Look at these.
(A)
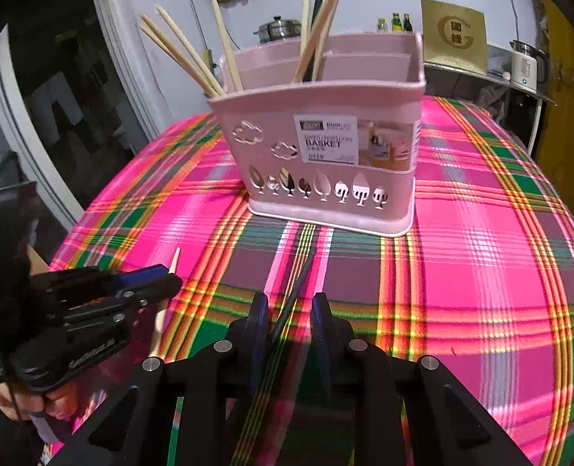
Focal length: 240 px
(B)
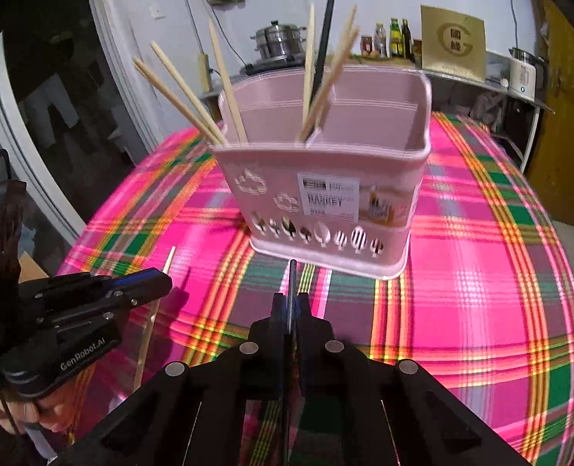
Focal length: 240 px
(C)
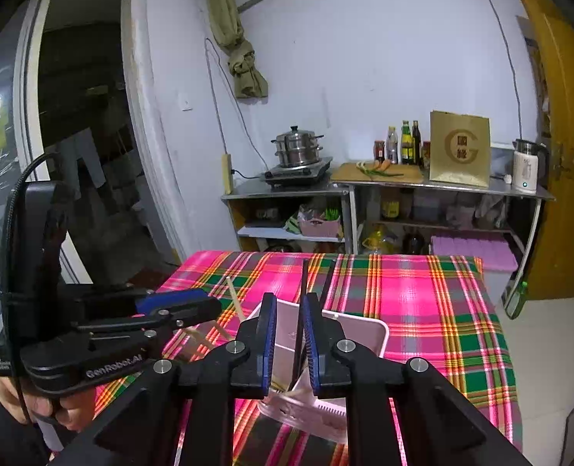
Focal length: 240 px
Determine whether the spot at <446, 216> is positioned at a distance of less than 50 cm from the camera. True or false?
false
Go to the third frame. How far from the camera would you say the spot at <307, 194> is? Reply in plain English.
I'd say 111.1 cm.
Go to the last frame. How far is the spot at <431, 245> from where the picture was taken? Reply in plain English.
The camera is 115.0 cm from the spot at <431, 245>.
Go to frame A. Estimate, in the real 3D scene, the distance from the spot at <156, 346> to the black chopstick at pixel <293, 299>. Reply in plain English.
They're about 10.7 cm apart.
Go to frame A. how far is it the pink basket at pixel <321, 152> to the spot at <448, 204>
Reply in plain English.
~12.3 cm
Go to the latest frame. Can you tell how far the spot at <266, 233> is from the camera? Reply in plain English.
Approximately 140.2 cm.
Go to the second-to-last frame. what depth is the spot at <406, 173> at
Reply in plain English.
Its depth is about 10.8 cm.
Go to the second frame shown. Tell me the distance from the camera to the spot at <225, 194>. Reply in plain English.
Approximately 30.0 cm.
